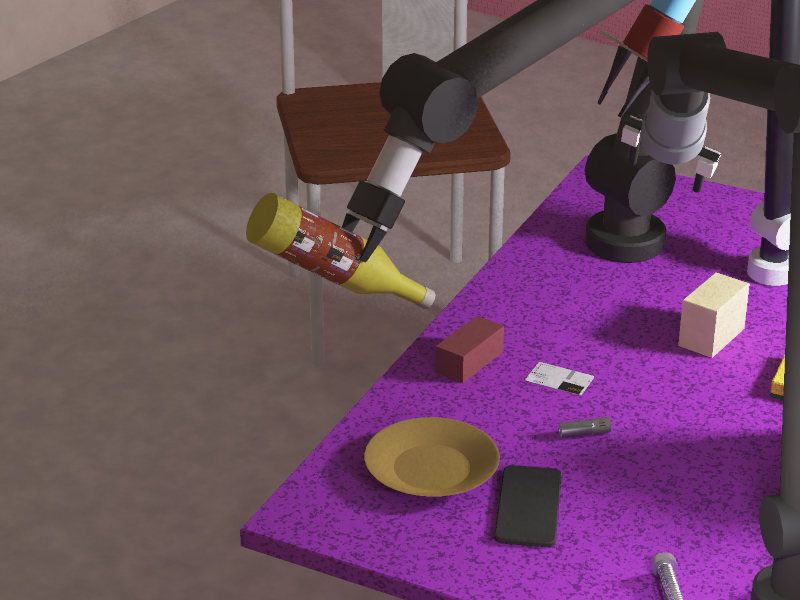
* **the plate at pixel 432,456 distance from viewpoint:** 239 cm
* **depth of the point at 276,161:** 465 cm
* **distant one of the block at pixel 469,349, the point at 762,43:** The point at 762,43
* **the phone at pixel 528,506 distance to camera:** 229 cm
